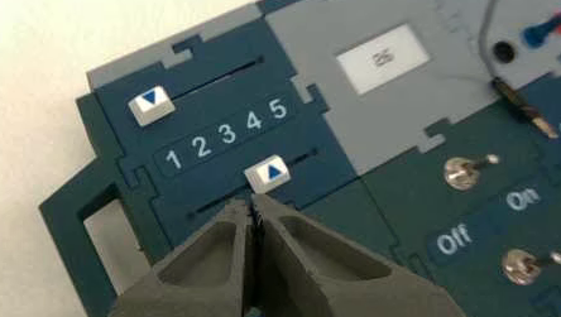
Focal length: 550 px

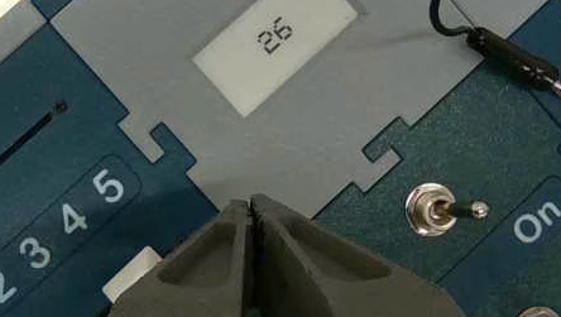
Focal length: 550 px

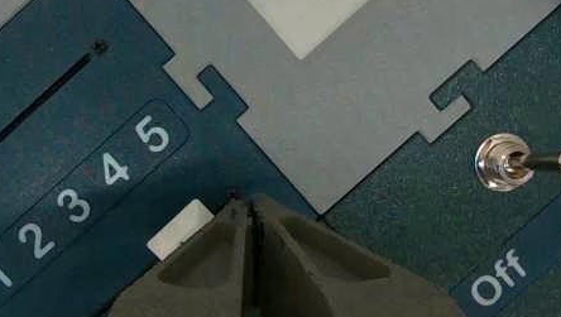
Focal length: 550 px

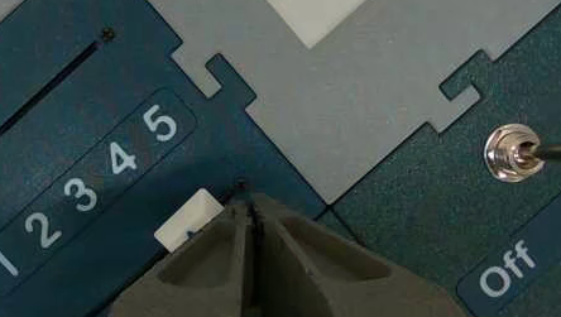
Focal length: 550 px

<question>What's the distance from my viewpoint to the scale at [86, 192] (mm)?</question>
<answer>149</answer>
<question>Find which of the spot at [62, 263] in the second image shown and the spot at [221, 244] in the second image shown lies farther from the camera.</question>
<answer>spot at [62, 263] in the second image shown</answer>
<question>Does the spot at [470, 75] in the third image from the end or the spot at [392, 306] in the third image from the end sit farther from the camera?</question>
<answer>spot at [470, 75] in the third image from the end</answer>
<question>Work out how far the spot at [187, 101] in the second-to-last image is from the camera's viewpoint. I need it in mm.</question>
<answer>151</answer>
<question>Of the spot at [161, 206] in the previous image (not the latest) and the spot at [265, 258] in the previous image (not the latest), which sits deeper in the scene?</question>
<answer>spot at [161, 206] in the previous image (not the latest)</answer>
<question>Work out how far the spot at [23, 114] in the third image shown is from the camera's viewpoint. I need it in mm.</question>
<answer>144</answer>
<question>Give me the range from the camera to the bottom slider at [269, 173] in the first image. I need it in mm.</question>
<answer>267</answer>
